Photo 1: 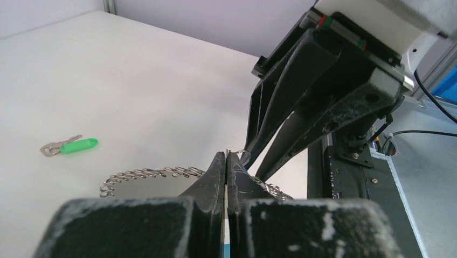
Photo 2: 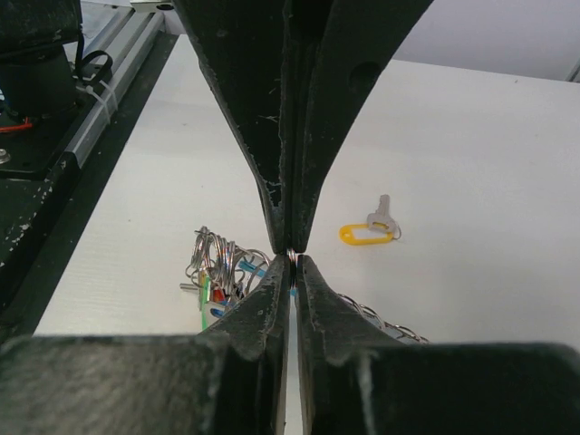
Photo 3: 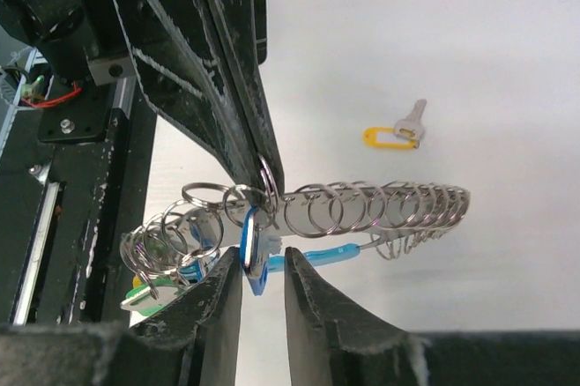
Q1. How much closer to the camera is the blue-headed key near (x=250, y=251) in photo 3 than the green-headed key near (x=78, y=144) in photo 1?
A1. 0.21 metres

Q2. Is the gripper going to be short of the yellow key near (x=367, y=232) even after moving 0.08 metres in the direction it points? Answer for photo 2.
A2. yes

